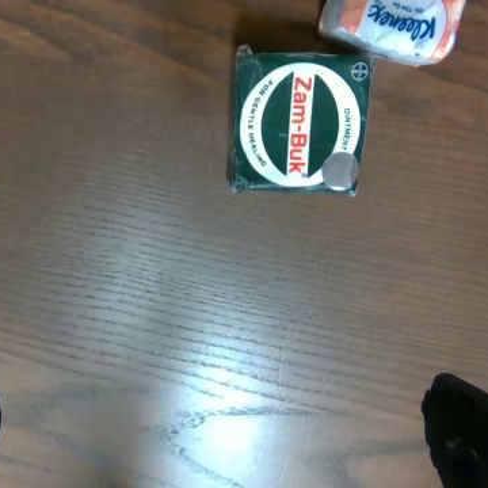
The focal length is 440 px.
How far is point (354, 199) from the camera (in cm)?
23.6
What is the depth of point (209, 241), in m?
0.24
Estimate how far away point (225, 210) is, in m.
0.24
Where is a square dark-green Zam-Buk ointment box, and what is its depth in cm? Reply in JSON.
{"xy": [301, 110], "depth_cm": 19.9}
